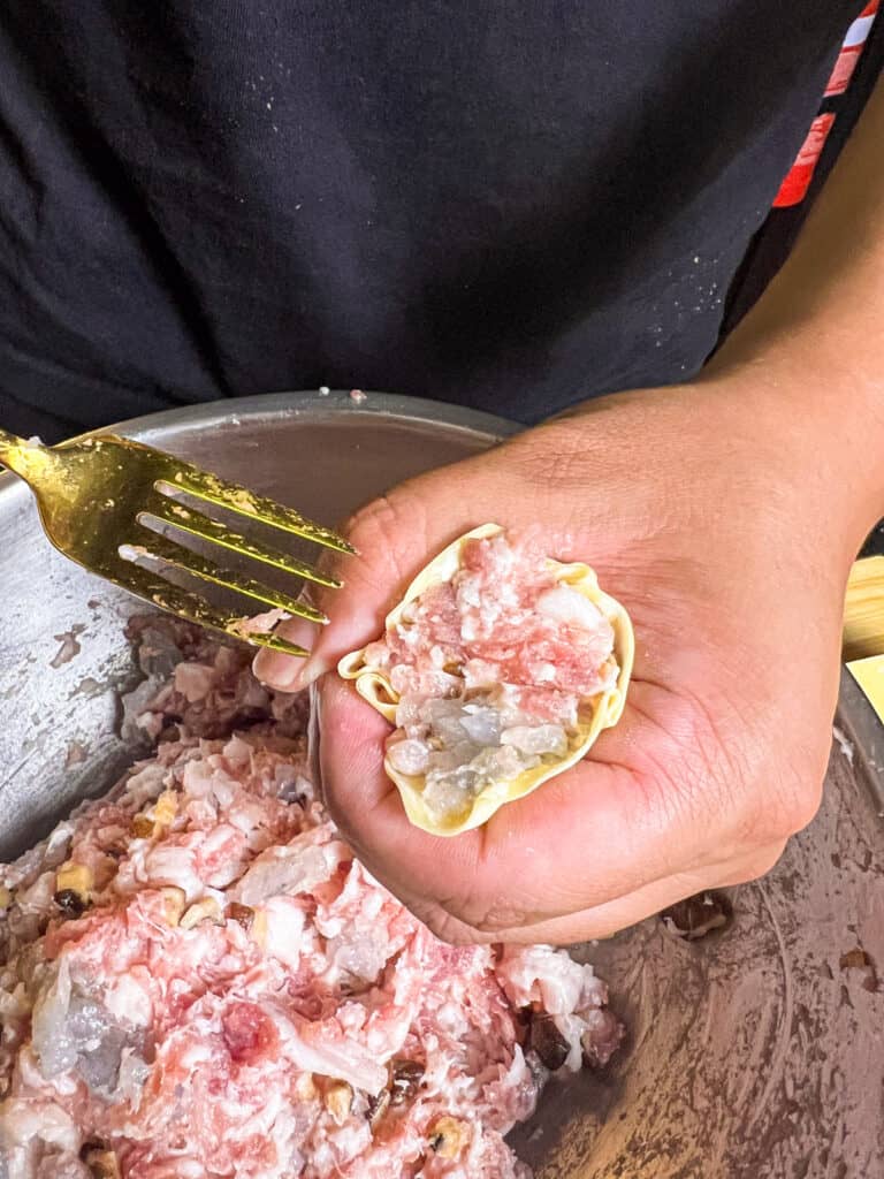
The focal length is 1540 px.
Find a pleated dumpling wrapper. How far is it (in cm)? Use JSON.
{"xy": [492, 677], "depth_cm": 29.3}
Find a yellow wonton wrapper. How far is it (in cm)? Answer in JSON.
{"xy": [530, 778], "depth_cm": 27.9}
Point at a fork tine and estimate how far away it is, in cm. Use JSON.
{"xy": [193, 607], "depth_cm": 30.5}
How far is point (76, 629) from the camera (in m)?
0.403
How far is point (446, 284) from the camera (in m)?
0.406
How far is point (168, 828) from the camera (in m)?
0.387
